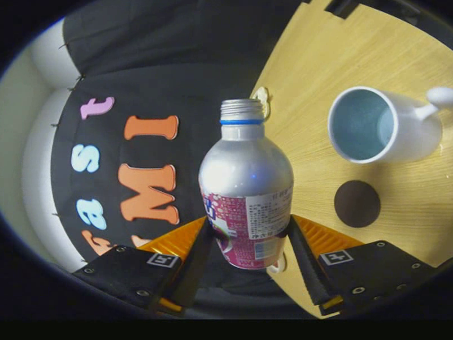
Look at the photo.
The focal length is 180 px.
An arrow in the image starts at the silver bottle at pixel (245,171) and ends at the white cup. Ignoring vertical movement, which way does it point, left or right? right
If the camera photo were rotated 180 degrees, which side of the silver bottle at pixel (245,171) would the white cup appear on: right or left? left
